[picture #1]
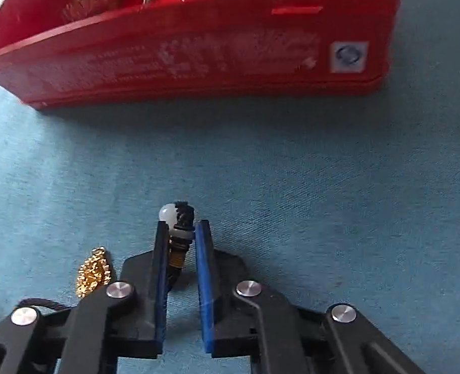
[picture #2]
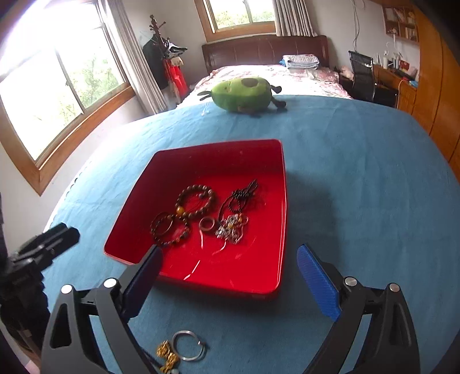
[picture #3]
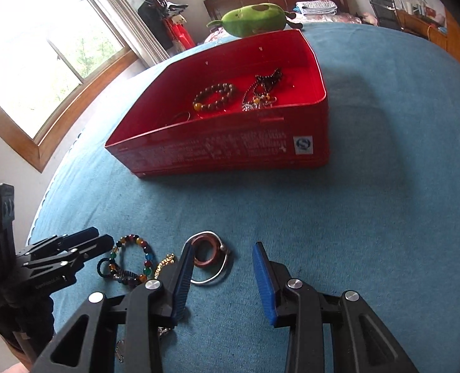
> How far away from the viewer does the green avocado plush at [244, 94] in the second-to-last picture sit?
0.432 m
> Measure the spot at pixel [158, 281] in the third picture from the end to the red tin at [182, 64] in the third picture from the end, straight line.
0.095 m
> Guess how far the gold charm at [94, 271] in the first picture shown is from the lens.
0.149 m
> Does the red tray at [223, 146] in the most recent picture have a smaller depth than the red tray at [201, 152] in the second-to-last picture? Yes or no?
Yes
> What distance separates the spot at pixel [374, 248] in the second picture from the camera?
0.184 m
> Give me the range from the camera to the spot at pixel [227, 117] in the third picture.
0.136 m
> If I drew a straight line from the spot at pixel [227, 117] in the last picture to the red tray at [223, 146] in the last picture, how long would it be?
0.033 m
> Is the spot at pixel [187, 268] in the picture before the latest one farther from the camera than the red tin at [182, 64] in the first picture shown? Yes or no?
Yes
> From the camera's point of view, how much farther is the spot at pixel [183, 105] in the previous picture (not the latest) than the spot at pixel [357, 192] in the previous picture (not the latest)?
1.379 m
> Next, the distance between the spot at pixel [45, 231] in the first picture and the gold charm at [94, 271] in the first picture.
0.048 m
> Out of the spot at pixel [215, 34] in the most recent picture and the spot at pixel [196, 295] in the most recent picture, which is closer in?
The spot at pixel [196, 295] in the most recent picture
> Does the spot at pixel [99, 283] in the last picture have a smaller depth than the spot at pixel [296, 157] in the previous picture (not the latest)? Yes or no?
Yes
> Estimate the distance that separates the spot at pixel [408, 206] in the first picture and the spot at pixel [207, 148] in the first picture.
0.101 m
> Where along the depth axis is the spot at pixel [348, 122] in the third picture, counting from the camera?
0.175 m
